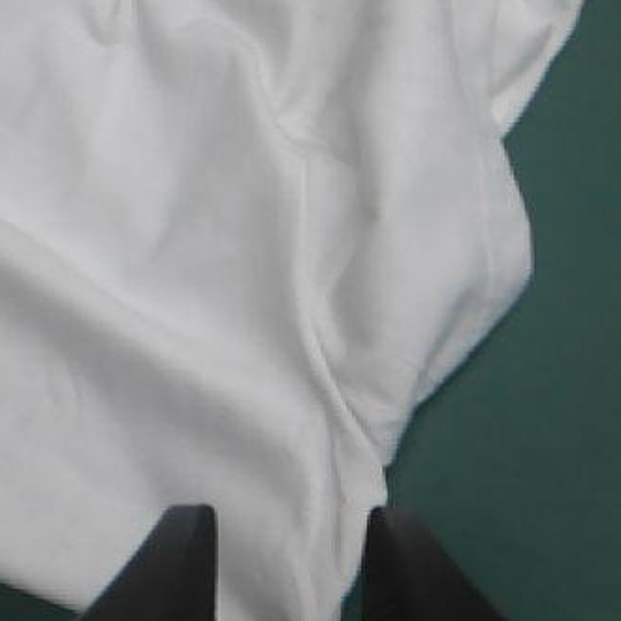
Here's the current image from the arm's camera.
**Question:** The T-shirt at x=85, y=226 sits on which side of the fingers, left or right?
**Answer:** left

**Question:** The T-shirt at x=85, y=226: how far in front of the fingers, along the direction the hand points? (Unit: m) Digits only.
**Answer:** 0.222

